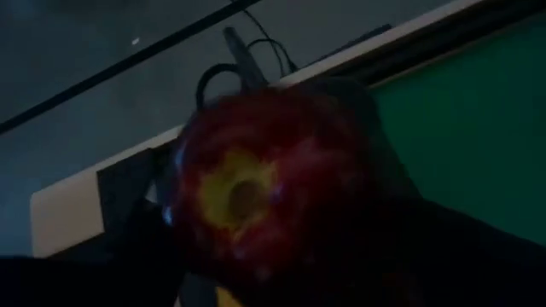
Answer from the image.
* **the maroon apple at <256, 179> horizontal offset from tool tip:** 15 millimeters left
